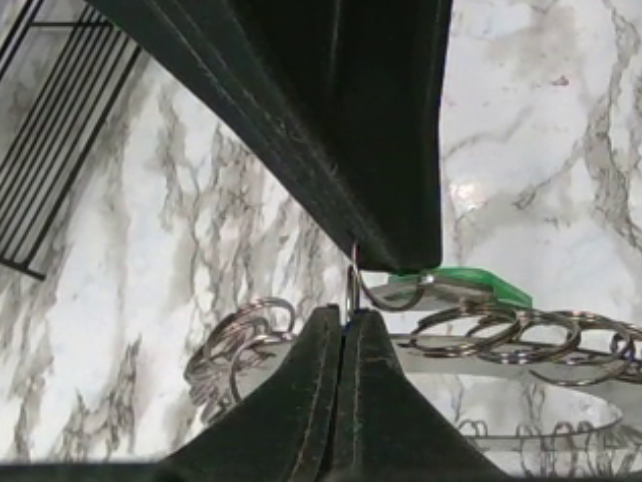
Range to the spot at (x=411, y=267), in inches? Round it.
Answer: 6
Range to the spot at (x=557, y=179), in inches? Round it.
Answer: 15
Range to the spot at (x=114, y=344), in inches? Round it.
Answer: 21
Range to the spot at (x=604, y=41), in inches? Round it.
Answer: 16
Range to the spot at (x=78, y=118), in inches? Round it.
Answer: 26
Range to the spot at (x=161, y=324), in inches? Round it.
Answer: 20
